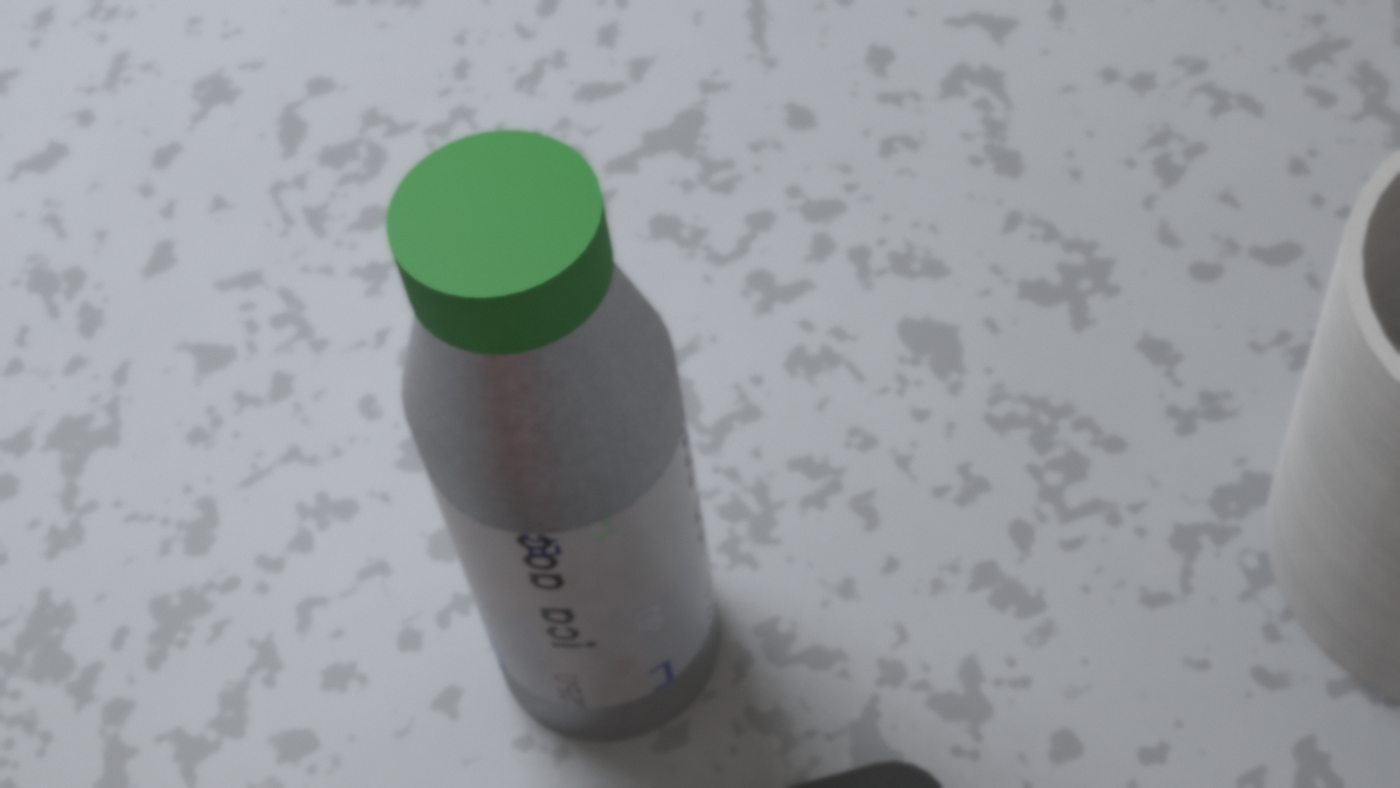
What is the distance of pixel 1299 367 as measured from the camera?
15.30 inches

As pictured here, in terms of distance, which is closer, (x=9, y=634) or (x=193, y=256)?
(x=9, y=634)

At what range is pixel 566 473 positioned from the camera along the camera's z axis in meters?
0.283

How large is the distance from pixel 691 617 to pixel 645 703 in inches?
0.81

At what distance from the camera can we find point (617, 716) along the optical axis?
347mm

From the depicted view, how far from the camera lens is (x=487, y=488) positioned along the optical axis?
0.936 feet

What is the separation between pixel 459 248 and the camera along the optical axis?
0.857ft

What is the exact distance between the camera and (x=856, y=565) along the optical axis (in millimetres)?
372

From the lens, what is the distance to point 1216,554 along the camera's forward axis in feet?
1.201

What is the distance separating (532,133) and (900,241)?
159 millimetres

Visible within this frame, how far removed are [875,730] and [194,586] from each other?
5.41 inches

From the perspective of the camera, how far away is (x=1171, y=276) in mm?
405

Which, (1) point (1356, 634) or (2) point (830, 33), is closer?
(1) point (1356, 634)

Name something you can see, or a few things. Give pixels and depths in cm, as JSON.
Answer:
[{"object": "bottle", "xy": [554, 436], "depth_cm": 27.8}]

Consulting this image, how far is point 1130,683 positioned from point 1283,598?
34mm

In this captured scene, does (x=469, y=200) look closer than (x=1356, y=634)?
Yes

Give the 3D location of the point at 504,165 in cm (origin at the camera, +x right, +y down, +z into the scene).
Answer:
(-2.7, -3.2, 26.9)

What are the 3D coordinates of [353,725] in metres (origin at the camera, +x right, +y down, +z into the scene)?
(-0.065, 0.062, 0.362)
